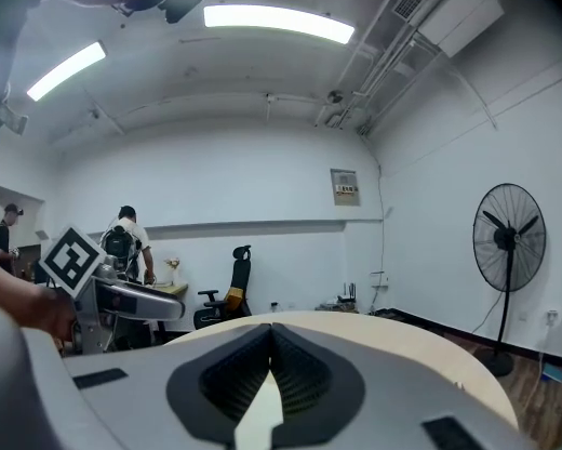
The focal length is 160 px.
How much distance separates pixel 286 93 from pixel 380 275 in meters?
2.754

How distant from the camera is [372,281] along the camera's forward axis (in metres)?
2.092

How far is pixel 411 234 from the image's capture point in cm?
181.0

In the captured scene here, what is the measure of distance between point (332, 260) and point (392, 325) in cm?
159.2

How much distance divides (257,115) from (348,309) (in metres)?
2.856

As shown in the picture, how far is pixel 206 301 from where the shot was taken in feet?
5.671

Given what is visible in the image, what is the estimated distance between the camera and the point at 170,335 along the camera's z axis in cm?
149.1

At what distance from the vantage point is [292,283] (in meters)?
1.965

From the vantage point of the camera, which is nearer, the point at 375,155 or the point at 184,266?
the point at 184,266

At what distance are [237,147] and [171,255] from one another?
63.25 inches

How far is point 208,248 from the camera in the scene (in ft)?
5.998

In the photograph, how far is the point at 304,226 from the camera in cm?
209.7

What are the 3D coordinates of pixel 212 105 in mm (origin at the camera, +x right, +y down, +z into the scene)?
(-872, -1608, 1832)

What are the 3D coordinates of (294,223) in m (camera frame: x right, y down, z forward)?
(0.173, -0.022, 2.077)

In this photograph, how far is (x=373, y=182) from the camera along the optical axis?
2.331 m

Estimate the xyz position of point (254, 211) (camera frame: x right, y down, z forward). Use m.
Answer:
(-0.312, -0.163, 1.921)

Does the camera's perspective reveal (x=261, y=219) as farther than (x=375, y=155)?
No

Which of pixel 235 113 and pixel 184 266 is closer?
pixel 184 266

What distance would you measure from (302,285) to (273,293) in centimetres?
37.7

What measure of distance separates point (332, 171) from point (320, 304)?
181.6 cm

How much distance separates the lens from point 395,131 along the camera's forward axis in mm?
1926
